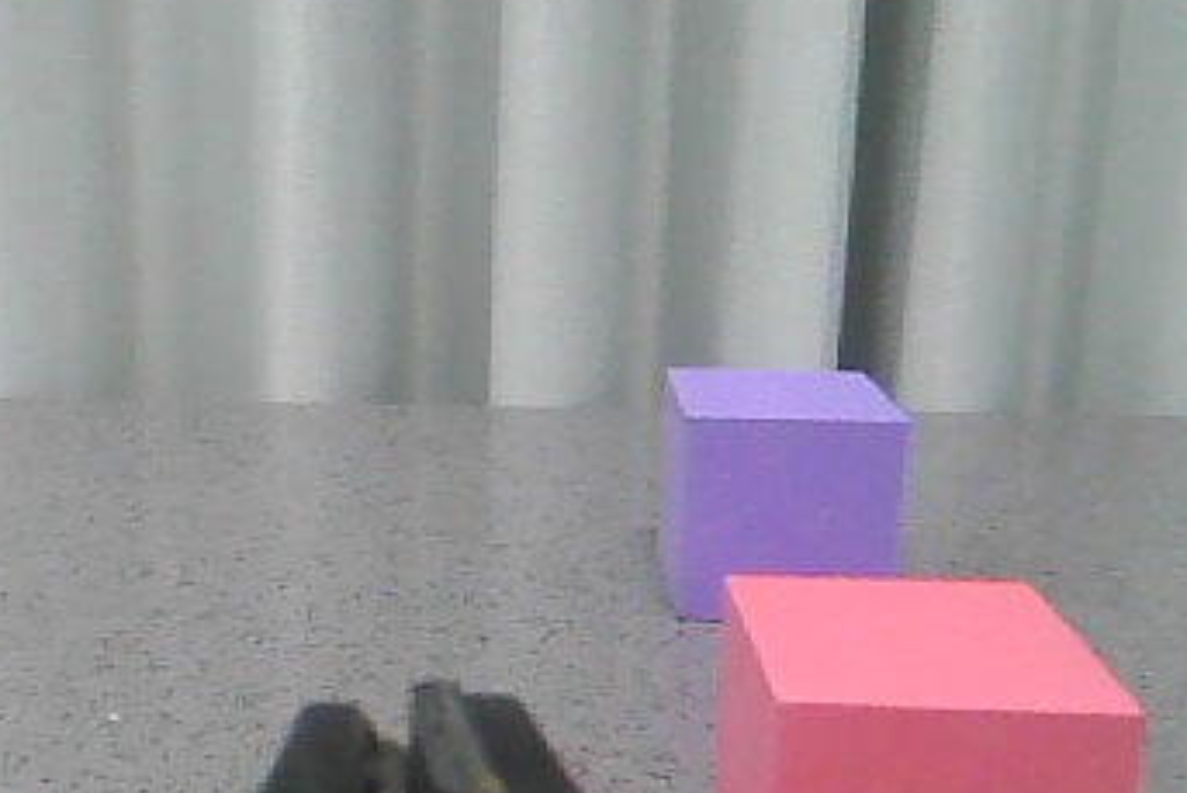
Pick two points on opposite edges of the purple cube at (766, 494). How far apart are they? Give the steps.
Actual span: about 6.5 cm
Opposite edges: (662, 492), (900, 498)
Apparent span = sqrt((900 - 662)^2 + (498 - 492)^2) = 238 px
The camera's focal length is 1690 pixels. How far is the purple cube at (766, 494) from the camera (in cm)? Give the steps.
Distance = focal length * actual span / apparent span = 1690 * 6.5 / 238 = 46.2 cm
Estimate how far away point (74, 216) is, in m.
0.714
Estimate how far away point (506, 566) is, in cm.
52.1
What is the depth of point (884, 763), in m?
0.280
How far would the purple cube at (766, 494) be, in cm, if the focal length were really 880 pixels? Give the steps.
Distance = focal length * actual span / apparent span = 880 * 6.5 / 238 = 24.0 cm
